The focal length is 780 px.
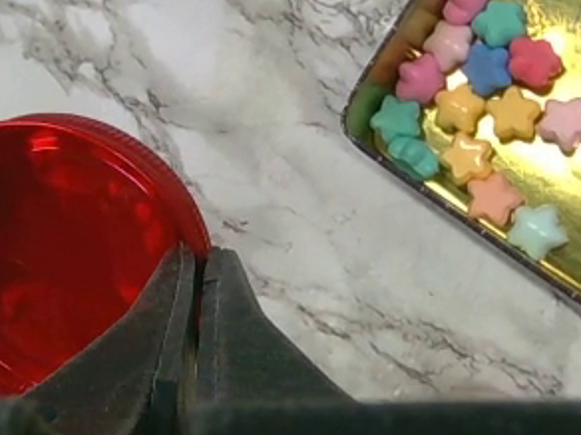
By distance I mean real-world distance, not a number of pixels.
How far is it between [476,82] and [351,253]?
0.331ft

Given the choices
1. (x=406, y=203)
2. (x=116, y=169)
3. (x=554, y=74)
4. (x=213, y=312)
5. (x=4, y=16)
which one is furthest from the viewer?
(x=4, y=16)

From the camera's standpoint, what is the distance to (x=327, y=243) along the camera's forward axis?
393mm

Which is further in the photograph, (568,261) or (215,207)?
(215,207)

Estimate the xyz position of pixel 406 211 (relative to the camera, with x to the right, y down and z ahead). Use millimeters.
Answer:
(55, -3, 378)

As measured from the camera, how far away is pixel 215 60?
424 millimetres

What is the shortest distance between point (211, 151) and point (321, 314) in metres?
0.11

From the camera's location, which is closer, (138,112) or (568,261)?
(568,261)

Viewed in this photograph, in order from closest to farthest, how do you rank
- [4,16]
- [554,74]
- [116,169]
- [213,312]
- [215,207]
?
[213,312] → [116,169] → [554,74] → [215,207] → [4,16]

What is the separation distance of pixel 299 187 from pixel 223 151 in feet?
0.16

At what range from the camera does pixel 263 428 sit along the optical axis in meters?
0.03

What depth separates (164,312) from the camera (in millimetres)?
111

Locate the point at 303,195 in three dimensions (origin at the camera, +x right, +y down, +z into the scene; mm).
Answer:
(6, -11, 399)

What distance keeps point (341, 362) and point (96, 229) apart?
0.25 m

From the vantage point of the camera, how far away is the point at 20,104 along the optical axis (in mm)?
475

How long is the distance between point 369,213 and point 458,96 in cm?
7.1

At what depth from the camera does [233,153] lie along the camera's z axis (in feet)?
1.36

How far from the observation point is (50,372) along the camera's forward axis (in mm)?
158

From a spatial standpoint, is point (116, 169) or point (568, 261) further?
point (568, 261)

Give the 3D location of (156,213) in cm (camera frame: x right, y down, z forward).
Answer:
(-2.6, -0.1, 14.8)

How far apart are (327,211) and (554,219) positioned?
109mm

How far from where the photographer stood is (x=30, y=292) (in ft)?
0.52

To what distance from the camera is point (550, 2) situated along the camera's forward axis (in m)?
0.35
